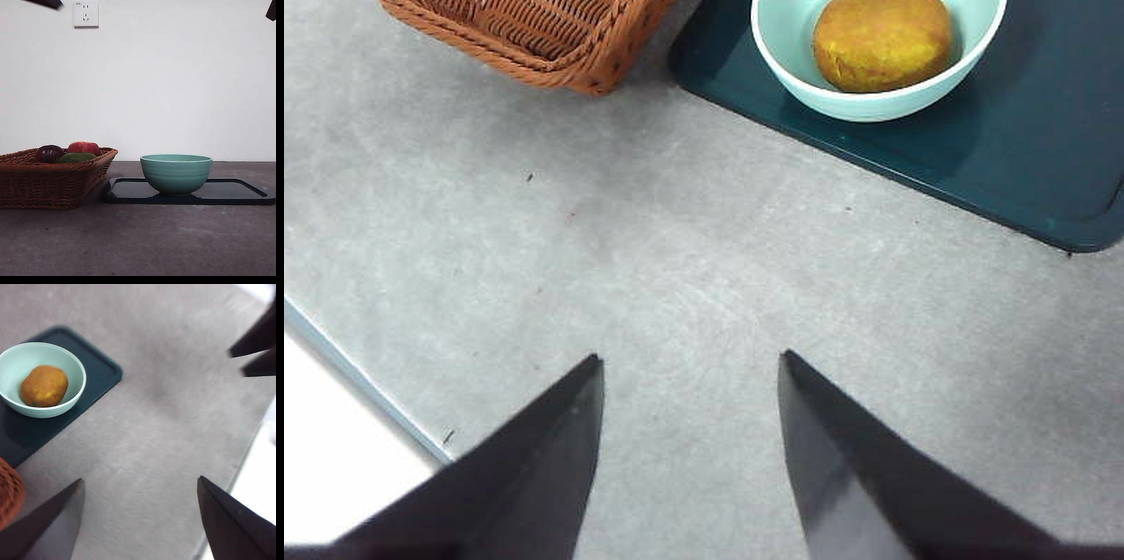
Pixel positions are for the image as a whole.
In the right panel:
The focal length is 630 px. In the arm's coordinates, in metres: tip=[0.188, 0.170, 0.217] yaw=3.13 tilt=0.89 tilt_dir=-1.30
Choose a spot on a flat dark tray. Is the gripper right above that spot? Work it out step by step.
Flat dark tray: at (1039, 154)
Spot straight below the gripper: (826, 474)
Gap right in the picture ≈ 0.119 m
Gap up in the picture ≈ 0.145 m
Picture right, in the arm's axes = (cos(yaw), sin(yaw)) = (cos(3.13), sin(3.13)) = (-1.000, 0.012)
Picture up, in the arm's axes = (-sin(yaw), cos(yaw)) = (-0.012, -1.000)
Move = gap right · picture right + gap up · picture up = 0.119 · (-1.000, 0.012) + 0.145 · (-0.012, -1.000) = (-0.121, -0.144) m
New position = tip + move = (0.188, 0.170) + (-0.121, -0.144) = (0.067, 0.026) m
Length of the move = √((-0.121)² + (-0.144)²) = 0.188 m
Lined up (within 0.02 m)? 0.188 ≥ 0.02, so no
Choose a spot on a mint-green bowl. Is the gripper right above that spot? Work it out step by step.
Mint-green bowl: at (790, 42)
Spot straight below the gripper: (826, 474)
Gap right in the picture ≈ 0.007 m (measured in the arm's xy plane; from this camera angle, the point appears left of the landing spot)
Gap up in the picture ≈ 0.217 m
Picture right, in the arm's axes = (cos(yaw), sin(yaw)) = (cos(3.13), sin(3.13)) = (-1.000, 0.012)
Picture up, in the arm's axes = (-sin(yaw), cos(yaw)) = (-0.012, -1.000)
Move = gap right · picture right + gap up · picture up = 0.007 · (-1.000, 0.012) + 0.217 · (-0.012, -1.000) = (-0.010, -0.217) m
New position = tip + move = (0.188, 0.170) + (-0.010, -0.217) = (0.178, -0.047) m
Length of the move = √((-0.010)² + (-0.217)²) = 0.217 m
Lined up (within 0.02 m)? 0.217 ≥ 0.02, so no
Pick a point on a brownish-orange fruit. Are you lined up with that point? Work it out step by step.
Brownish-orange fruit: at (881, 37)
Spot straight below the gripper: (826, 474)
Gap right in the picture ≈ 0.053 m
Gap up in the picture ≈ 0.196 m
Picture right, in the arm's axes = (cos(yaw), sin(yaw)) = (cos(3.13), sin(3.13)) = (-1.000, 0.012)
Picture up, in the arm's axes = (-sin(yaw), cos(yaw)) = (-0.012, -1.000)
Move = gap right · picture right + gap up · picture up = 0.053 · (-1.000, 0.012) + 0.196 · (-0.012, -1.000) = (-0.055, -0.195) m
New position = tip + move = (0.188, 0.170) + (-0.055, -0.195) = (0.133, -0.025) m
Length of the move = √((-0.055)² + (-0.195)²) = 0.203 m
Lined up (within 0.02 m)? 0.203 ≥ 0.02, so no
